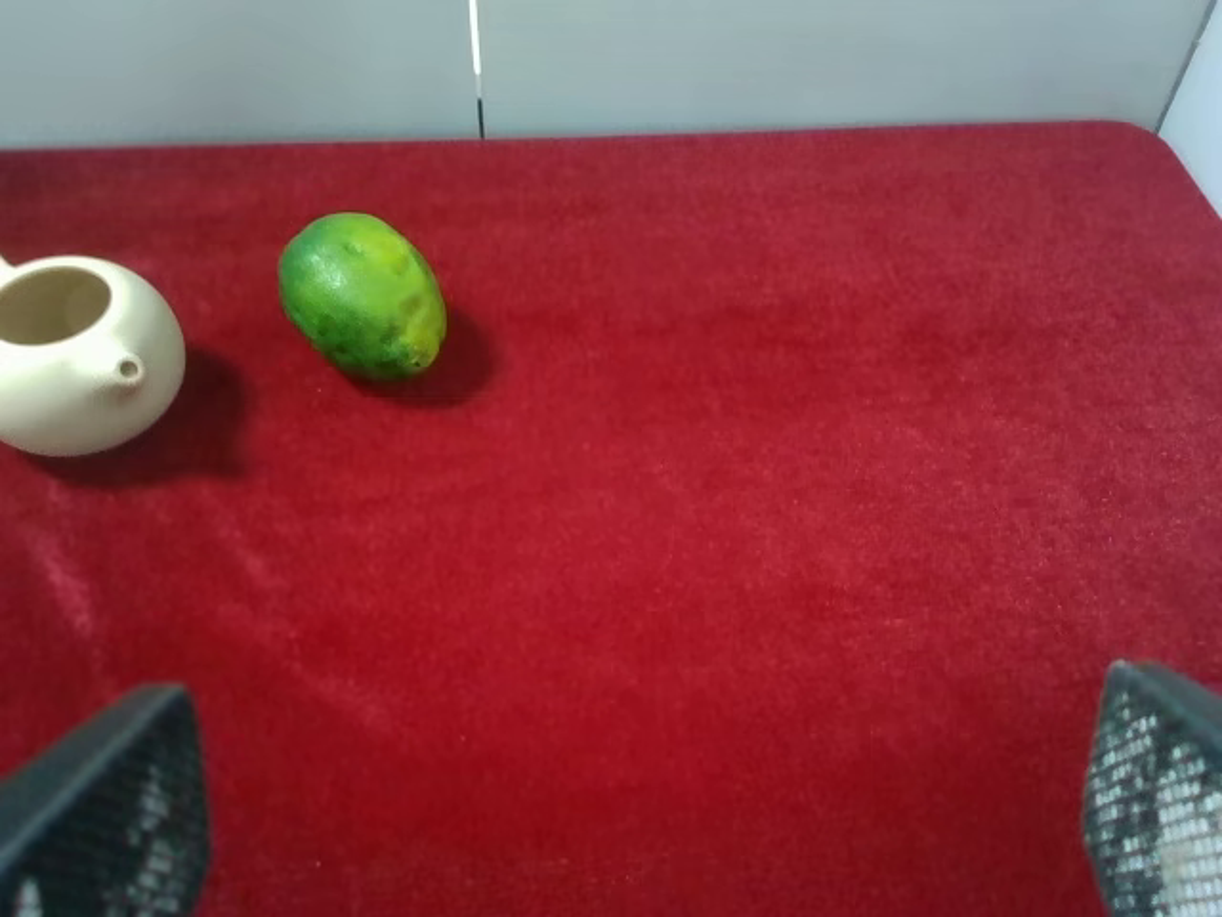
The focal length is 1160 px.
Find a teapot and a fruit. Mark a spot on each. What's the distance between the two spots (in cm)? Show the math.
Teapot: at (77, 356), depth ≈ 45.1 cm
Fruit: at (359, 295), depth ≈ 49.1 cm
Offset across the image ≈ 10.3 cm
Depth offset = 49.1 - 45.1 = 4.0 cm
Straight-line distance = √(offset across the image² + depth offset²) = √(10.3² + 4.0²) = 11.0 cm
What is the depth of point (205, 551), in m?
0.47
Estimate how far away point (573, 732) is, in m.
0.42
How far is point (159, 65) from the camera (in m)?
0.62
